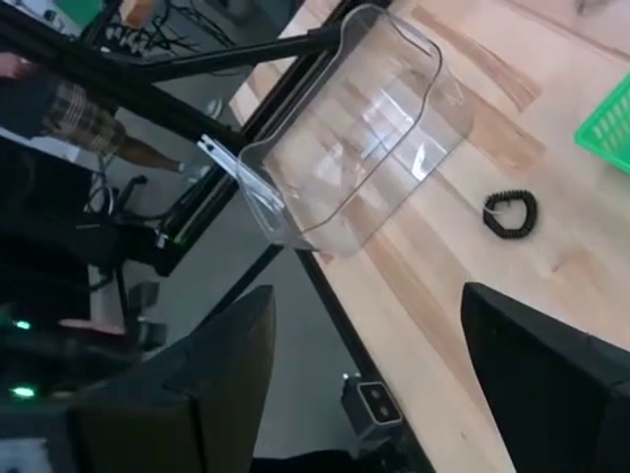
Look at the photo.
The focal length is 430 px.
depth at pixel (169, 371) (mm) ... 65
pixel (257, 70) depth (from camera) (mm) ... 745
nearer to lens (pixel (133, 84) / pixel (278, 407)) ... pixel (133, 84)
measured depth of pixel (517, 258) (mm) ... 384
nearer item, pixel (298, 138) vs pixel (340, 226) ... pixel (340, 226)
